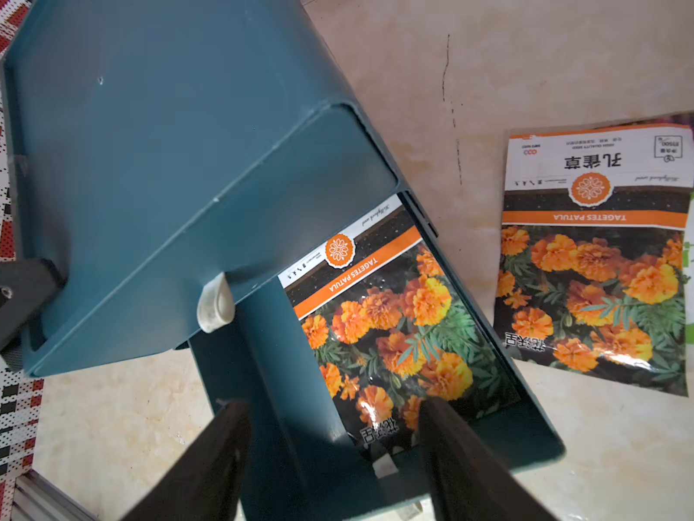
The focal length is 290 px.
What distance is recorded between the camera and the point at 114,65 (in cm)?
13.8

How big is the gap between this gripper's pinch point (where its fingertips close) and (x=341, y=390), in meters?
0.12

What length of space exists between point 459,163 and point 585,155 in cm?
9.1

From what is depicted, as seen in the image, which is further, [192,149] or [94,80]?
[94,80]

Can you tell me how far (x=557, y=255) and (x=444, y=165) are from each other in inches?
4.64

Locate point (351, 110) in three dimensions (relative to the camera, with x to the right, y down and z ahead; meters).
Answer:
(0.001, -0.042, 0.087)

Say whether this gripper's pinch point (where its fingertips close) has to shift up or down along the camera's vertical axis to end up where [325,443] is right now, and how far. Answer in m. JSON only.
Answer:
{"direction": "down", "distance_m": 0.082}

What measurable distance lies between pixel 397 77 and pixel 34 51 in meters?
0.30

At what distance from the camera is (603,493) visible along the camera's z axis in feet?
0.72

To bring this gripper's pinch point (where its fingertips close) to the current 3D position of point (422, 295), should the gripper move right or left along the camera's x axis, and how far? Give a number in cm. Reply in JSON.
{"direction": "right", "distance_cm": 5.5}

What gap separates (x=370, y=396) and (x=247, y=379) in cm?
10.2

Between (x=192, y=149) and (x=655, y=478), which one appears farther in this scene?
(x=655, y=478)

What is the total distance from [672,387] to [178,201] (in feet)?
1.03

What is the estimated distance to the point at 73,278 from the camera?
0.401 ft

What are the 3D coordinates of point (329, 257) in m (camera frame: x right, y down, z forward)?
(-0.014, -0.002, 0.223)

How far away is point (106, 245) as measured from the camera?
0.390ft

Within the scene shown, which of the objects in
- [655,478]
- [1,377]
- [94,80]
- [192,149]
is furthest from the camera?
[1,377]

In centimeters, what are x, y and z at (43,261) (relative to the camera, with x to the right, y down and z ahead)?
(-13.5, 0.0, 12.1)

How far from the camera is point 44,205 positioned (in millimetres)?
142

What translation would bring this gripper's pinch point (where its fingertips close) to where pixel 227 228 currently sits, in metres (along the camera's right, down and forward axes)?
(-0.040, -0.061, 0.013)

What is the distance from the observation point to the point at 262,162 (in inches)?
3.56

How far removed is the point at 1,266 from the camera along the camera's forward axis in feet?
0.38

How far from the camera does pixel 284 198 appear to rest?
0.11m

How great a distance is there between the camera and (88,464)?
47.0 centimetres

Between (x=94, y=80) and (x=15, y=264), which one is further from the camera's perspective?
(x=94, y=80)

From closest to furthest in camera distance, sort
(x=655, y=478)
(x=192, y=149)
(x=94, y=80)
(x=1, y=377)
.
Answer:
(x=192, y=149), (x=94, y=80), (x=655, y=478), (x=1, y=377)

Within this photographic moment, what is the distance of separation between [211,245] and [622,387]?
0.29 meters
